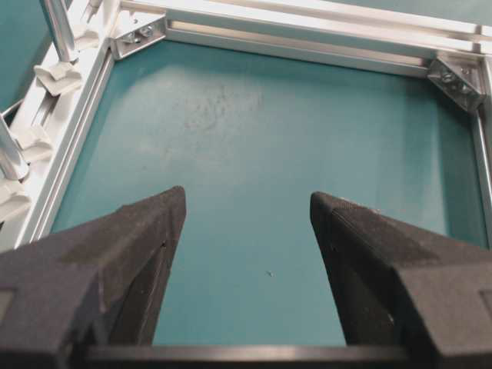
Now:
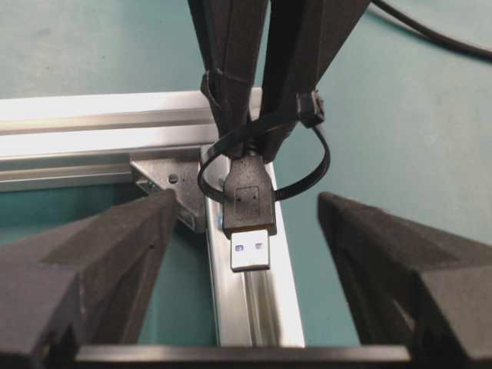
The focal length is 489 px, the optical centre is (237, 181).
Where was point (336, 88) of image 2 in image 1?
out of view
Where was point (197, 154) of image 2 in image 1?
[479, 62]
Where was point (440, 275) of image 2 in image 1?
on the gripper
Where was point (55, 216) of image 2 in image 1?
[371, 86]
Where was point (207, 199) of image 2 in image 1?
[488, 85]
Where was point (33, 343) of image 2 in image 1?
on the gripper
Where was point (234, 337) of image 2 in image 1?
out of view
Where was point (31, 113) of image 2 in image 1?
[380, 16]
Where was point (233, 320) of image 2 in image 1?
out of view
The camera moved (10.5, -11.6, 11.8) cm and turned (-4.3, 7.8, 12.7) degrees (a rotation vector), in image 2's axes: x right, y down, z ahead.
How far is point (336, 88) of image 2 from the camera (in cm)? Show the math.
Match in image 1: out of view, so can't triangulate
Depth by eye ≈ 26.0 cm
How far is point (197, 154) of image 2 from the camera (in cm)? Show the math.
Match in image 1: (479, 62)
Lens distortion: small
Without the rotation = (479, 62) rotated by (4.3, -7.8, -12.7) degrees = (372, -12)
Disparity in x = 372 − 197 = 175 px
Pixels from centre = 372 − 237 = 135 px
Depth = (focal length × move right − pixels from centre × move ahead) / disparity = (489 × 10.5 − 135 × 11.8) / 175 = (5134.5 − 1593) / 175 = 3541.5 / 175 = 20.2 cm
